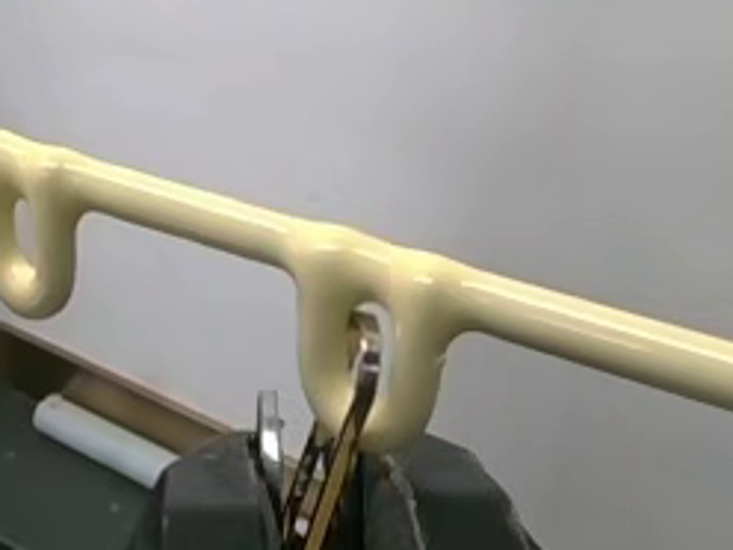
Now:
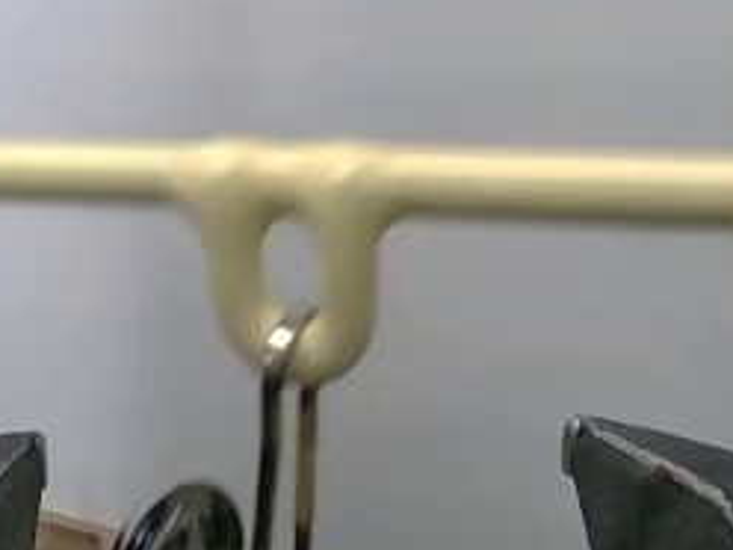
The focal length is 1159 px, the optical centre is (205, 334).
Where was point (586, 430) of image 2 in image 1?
on the gripper
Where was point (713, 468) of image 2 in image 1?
on the gripper
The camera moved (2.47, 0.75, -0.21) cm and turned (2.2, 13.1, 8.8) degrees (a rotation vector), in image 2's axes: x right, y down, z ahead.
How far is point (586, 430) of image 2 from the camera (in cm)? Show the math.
Same point in image 1: it moves with the camera, so can't triangulate
Depth ~ 10.4 cm
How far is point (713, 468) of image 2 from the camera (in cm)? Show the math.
Same point in image 1: it moves with the camera, so can't triangulate
Depth ~ 8.5 cm
